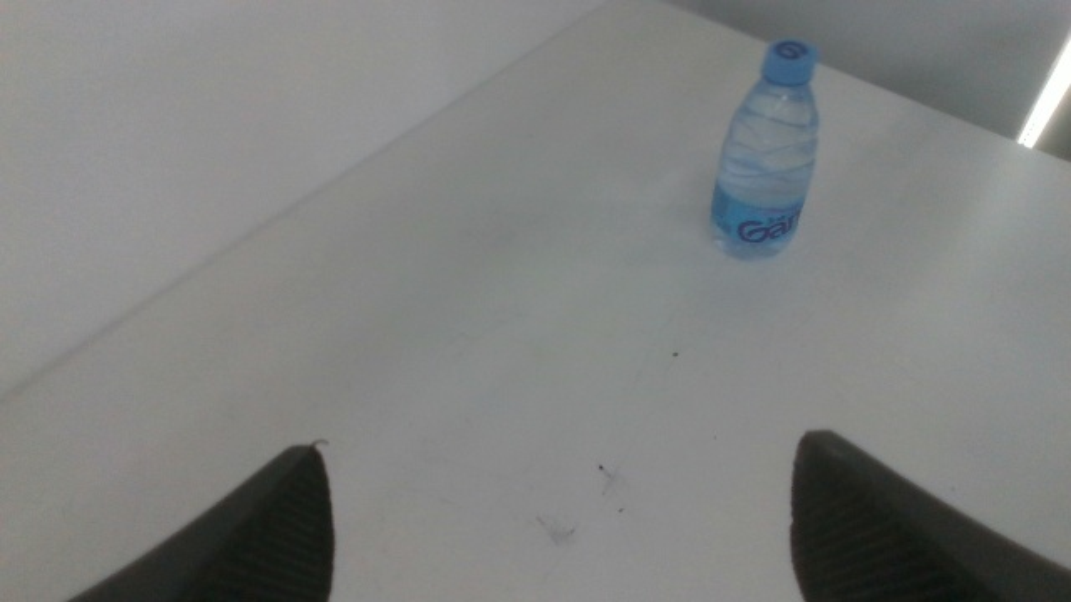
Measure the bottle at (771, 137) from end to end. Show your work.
Actual size ≈ 15.6 cm
Opposite edges: (747, 257), (791, 41)
Apparent size = √((791 − 747)² + (257 − 41)²) = 220 px
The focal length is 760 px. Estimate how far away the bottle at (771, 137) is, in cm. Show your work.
Distance from the camera = focal length × actual size / apparent size = 760 × 15.6 / 220 = 53.9 cm
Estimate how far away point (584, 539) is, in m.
0.46
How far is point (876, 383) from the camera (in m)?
0.51
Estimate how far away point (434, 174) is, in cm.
68.7
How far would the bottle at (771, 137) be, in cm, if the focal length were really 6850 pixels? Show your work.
Distance from the camera = focal length × actual size / apparent size = 6850 × 15.6 / 220 = 485.7 cm
